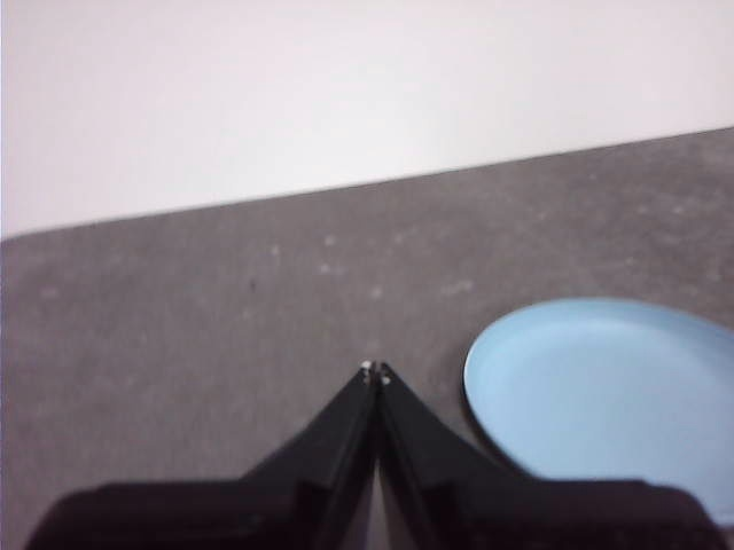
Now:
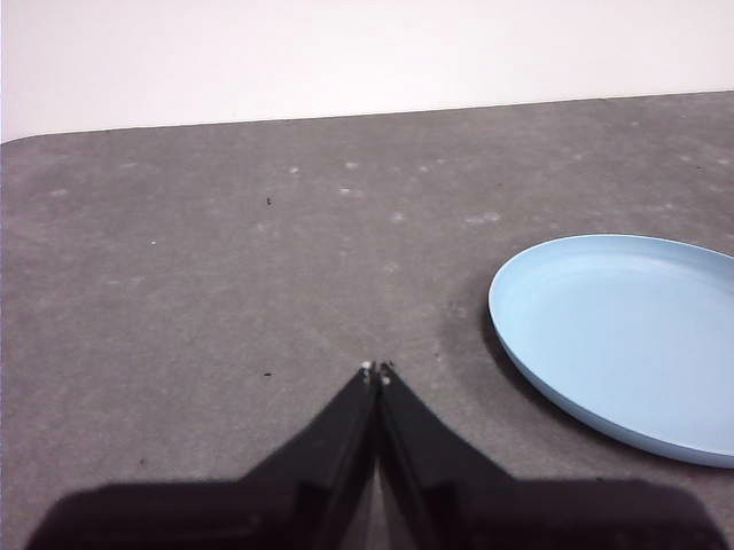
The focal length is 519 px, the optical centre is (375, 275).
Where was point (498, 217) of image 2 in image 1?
[470, 284]
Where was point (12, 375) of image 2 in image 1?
[15, 490]
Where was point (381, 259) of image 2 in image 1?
[362, 338]
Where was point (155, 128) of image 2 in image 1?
[140, 217]
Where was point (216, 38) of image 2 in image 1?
[194, 130]
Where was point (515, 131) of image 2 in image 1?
[482, 193]
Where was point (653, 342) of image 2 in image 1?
[620, 405]
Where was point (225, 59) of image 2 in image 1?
[204, 148]
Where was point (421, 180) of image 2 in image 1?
[396, 251]
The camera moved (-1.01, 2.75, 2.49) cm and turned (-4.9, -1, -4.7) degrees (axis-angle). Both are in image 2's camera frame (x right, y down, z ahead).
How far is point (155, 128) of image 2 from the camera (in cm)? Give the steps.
In image 1: (140, 217)
Lens distortion: small
Corrected for the turn = (140, 217) rotated by (4.9, 1, 4.7) degrees = (155, 153)
Disparity in y = 153 - 128 = 25 px
Pixels from centre = 153 - 275 = -122 px
Depth = (focal length * move down - pixels from centre * move ahead) / disparity = (519 * 2.75 - (-122) * 2.49) / 25 = (1427.25 - (-303.78)) / 25 = 1731.03 / 25 = 69.2 cm
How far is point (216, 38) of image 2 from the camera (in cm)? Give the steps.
In image 1: (194, 130)
Lens distortion: small
Corrected for the turn = (194, 130) rotated by (4.9, 1, 4.7) degrees = (214, 67)
Disparity in y = 67 - 38 = 29 px
Pixels from centre = 67 - 275 = -208 px
Depth = (focal length * move down - pixels from centre * move ahead) / disparity = (519 * 2.75 - (-208) * 2.49) / 29 = (1427.25 - (-517.92)) / 29 = 1945.17 / 29 = 67.1 cm
